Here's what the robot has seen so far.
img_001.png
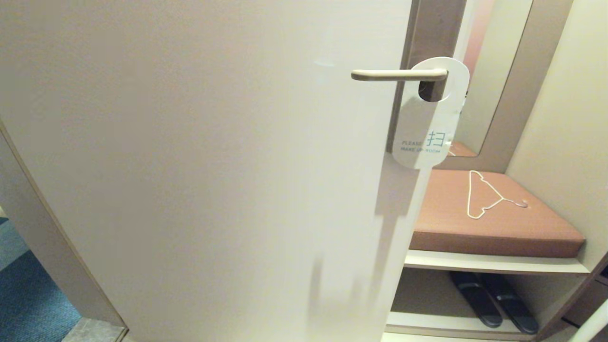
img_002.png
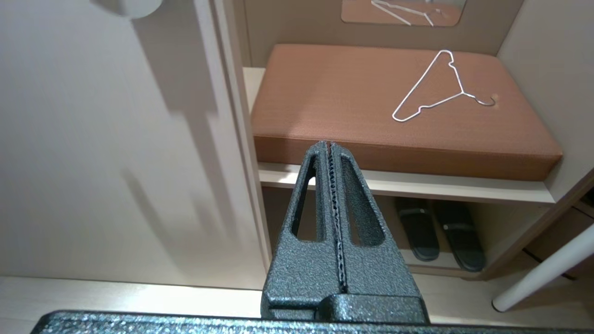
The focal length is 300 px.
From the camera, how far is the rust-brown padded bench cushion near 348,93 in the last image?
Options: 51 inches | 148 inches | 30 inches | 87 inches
30 inches
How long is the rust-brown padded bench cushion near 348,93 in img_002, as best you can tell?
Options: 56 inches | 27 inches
27 inches
